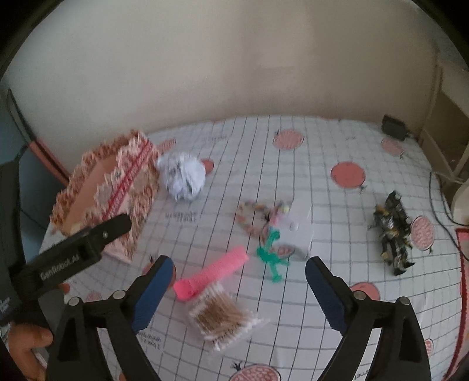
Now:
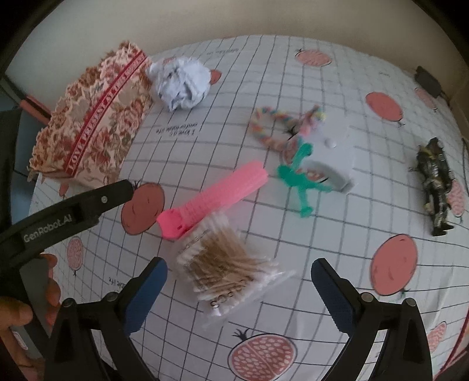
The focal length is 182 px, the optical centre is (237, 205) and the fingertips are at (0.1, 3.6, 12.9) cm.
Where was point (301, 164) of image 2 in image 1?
[272, 245]
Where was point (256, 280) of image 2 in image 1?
[243, 325]
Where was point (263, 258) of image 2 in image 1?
[247, 311]
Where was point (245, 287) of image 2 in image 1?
[236, 331]
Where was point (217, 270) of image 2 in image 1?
[216, 320]
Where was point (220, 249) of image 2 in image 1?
[218, 307]
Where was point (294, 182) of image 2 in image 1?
[267, 259]
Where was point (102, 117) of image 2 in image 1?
[122, 201]
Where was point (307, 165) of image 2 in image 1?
[278, 244]
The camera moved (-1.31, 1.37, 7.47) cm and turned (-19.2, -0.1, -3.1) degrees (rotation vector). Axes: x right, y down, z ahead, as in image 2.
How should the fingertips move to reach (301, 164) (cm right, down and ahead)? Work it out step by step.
In image 1: (272, 245)
Lens distortion: too large to triangulate
Depth by eye ≈ 15.1 cm
Right of the camera ≈ 5.7 cm
Down from the camera ≈ -3.7 cm
From the fingertips = (right, down, depth) - fingertips = (5.7, -3.7, 15.1) - (0.1, 3.6, 12.9) = (5.6, -7.3, 2.2) cm
Would closing now pinch that exact spot? no
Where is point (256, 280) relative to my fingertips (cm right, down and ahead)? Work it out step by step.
In image 1: (243, 325)
Lens distortion: too large to triangulate
Depth by eye ≈ 12.5 cm
Right of the camera ≈ 1.4 cm
Down from the camera ≈ 5.4 cm
From the fingertips = (right, down, depth) - fingertips = (1.4, 5.4, 12.5) - (0.1, 3.6, 12.9) = (1.3, 1.8, -0.4) cm
Would closing now pinch that exact spot? maybe
